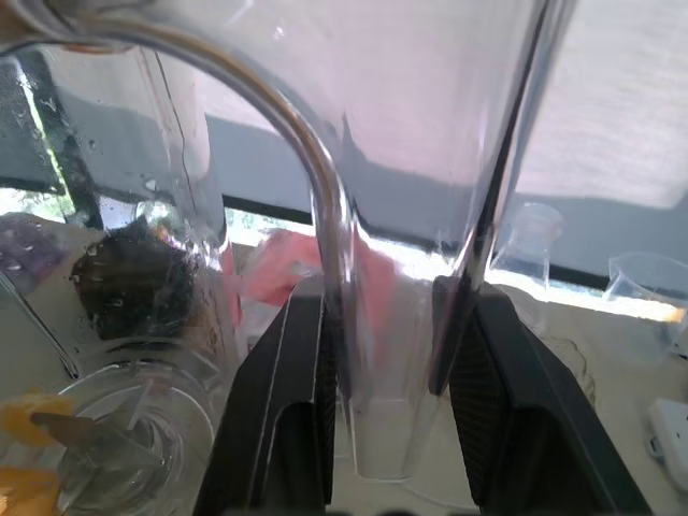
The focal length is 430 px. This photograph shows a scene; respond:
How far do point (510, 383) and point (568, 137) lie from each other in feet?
2.251

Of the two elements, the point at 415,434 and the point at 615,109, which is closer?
the point at 415,434

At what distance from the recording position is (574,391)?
0.206ft

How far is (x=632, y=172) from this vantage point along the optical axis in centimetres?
63.8

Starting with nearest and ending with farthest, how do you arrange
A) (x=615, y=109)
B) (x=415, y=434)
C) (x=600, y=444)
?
(x=600, y=444) < (x=415, y=434) < (x=615, y=109)

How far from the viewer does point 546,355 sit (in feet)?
0.222

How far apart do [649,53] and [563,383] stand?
669 mm

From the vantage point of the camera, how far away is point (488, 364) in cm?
6.7

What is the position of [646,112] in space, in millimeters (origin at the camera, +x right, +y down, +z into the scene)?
(435, -207, 594)

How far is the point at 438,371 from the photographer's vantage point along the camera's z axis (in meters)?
0.079

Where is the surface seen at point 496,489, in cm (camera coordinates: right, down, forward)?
(2.5, 3.7, 6.7)

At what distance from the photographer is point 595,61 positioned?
1.869 ft

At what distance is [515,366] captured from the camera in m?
0.065

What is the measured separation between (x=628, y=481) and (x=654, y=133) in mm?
719

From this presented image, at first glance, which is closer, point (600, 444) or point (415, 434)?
point (600, 444)

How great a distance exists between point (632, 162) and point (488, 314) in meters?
0.712

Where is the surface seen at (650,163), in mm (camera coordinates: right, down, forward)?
(465, -141, 626)

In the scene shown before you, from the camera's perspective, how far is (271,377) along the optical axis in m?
0.063

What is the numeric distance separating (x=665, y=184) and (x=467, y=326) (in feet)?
2.436

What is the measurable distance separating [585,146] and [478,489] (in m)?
0.695

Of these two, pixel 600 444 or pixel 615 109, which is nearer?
pixel 600 444

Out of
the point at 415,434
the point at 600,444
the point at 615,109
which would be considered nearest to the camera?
the point at 600,444

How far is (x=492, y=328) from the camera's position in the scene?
0.071 metres
